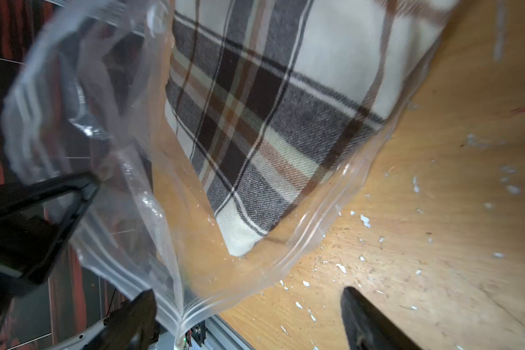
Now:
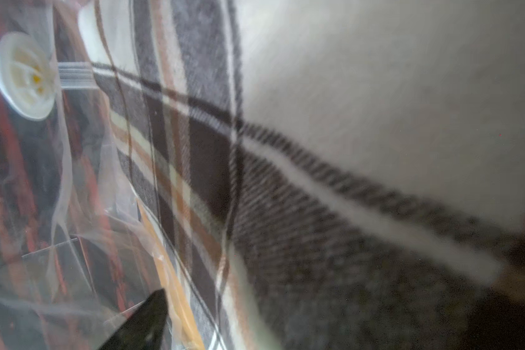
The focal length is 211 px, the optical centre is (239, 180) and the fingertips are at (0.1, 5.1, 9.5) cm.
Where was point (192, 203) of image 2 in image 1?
[242, 114]
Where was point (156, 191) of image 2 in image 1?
[204, 113]
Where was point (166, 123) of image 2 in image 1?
[238, 68]
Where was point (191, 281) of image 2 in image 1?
[218, 168]
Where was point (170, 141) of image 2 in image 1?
[236, 78]
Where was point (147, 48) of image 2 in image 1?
[241, 24]
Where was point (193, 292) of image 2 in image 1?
[217, 176]
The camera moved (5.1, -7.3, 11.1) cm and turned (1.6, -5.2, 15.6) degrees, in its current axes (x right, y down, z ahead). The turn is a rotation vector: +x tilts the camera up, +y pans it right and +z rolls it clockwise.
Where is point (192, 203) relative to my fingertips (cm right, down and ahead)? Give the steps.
Match in image 1: (242, 114)
Lens distortion: small, but non-square pixels can throw off triangulation
Depth by eye: about 14.4 cm
Right of the camera: about -3.2 cm
Down from the camera: about 1.4 cm
From the fingertips = (right, down, depth) - fingertips = (-3.2, 1.4, 14.4) - (0.1, 5.1, 9.5) = (-3.3, -3.7, 4.9) cm
Between the fingers? no
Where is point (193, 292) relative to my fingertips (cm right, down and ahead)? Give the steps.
Match in image 1: (217, 176)
Lens distortion: small, but non-square pixels can throw off triangulation
Depth by eye: about 19.5 cm
Right of the camera: about -4.3 cm
Down from the camera: about 9.7 cm
From the fingertips = (right, down, depth) - fingertips = (-4.3, 9.7, 19.5) - (0.1, 5.1, 9.5) = (-4.4, 4.6, 10.0) cm
Between the fingers? no
